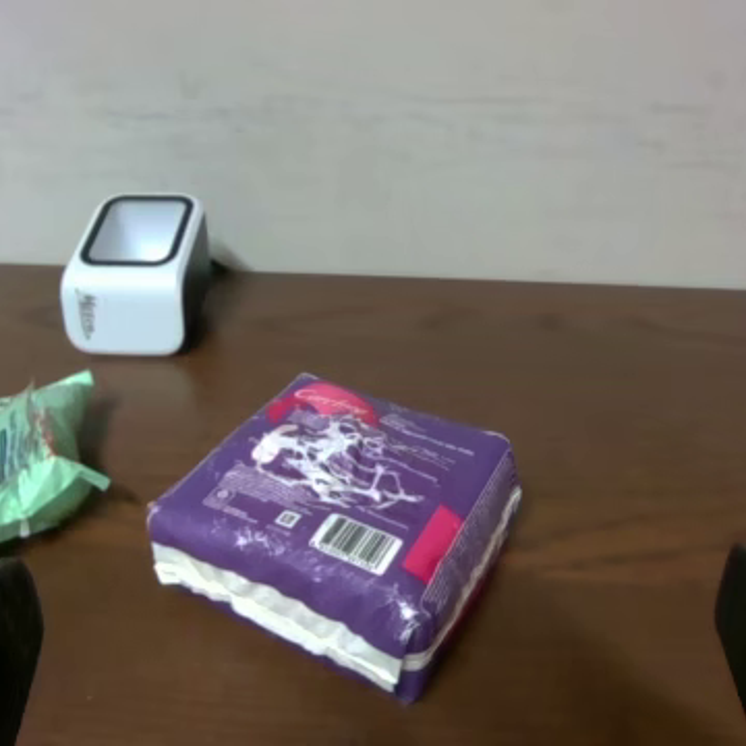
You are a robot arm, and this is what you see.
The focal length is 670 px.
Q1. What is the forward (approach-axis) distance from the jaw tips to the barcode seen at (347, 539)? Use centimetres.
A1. around 13.2 centimetres

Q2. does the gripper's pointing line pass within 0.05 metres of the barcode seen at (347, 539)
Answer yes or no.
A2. no

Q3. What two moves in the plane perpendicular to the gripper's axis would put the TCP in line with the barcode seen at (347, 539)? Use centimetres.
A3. 0.8 centimetres left / 9.2 centimetres down

